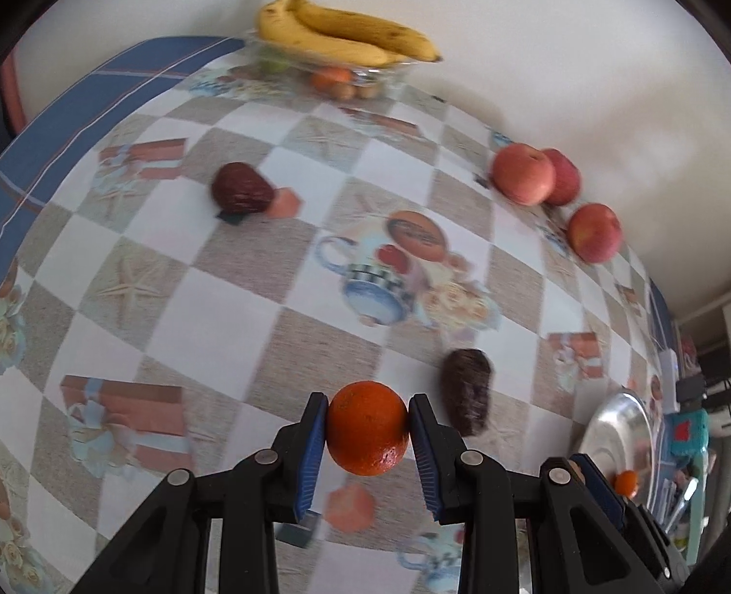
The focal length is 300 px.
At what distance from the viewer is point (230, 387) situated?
0.471 ft

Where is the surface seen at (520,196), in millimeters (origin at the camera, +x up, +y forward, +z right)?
(111, 275, 164)

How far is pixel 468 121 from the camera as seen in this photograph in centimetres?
34.7

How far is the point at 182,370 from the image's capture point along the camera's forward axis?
0.138 m

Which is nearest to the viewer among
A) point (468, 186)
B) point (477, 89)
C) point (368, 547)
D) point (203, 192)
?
point (368, 547)

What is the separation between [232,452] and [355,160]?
23.2 centimetres

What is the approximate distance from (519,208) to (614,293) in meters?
0.203

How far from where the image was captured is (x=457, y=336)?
0.658 feet

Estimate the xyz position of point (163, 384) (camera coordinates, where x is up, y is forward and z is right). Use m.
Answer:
(-0.046, 0.131, -0.111)

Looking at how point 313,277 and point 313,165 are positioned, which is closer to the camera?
point 313,277

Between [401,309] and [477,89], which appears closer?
[401,309]

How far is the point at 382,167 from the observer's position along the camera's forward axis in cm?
24.1

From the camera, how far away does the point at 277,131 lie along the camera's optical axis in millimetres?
224

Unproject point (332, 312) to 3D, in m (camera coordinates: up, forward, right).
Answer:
(-0.009, 0.180, -0.020)

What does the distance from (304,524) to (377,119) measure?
35.3 centimetres

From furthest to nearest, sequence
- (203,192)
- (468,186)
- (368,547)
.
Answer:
(468,186), (203,192), (368,547)

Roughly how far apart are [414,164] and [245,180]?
0.157 meters

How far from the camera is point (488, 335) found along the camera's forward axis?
0.209m

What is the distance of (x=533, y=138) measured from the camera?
0.353m

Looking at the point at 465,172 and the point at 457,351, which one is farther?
the point at 465,172

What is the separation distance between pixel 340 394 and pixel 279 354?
0.202 feet

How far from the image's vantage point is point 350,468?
0.104 meters

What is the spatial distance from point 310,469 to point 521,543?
0.653 feet
